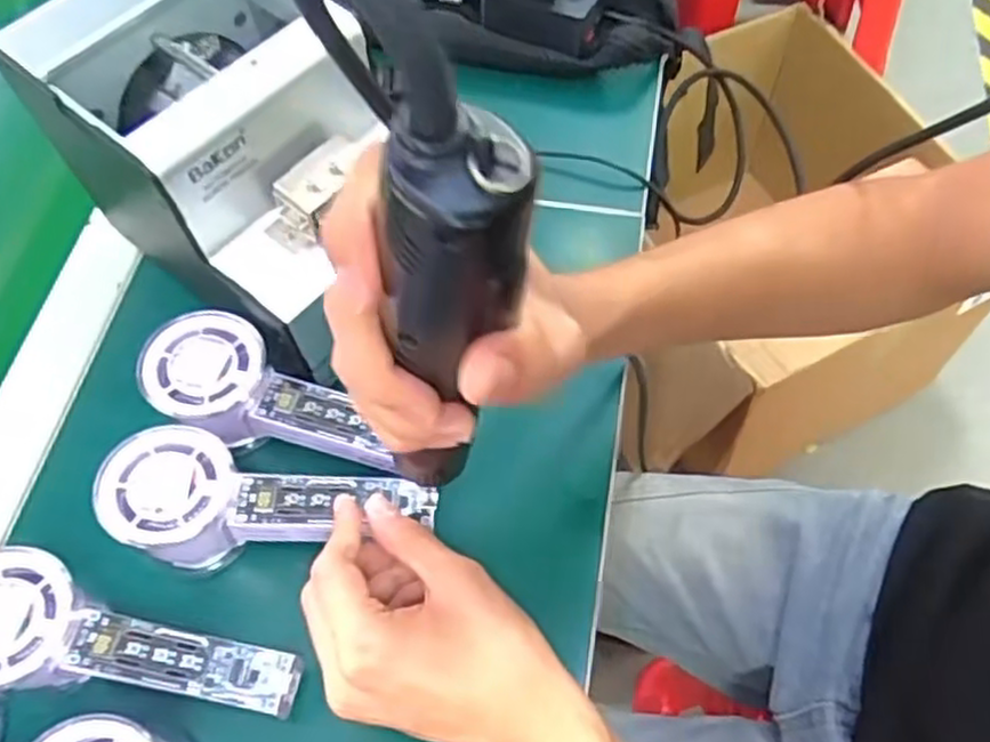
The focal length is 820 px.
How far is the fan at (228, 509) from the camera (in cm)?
39.0
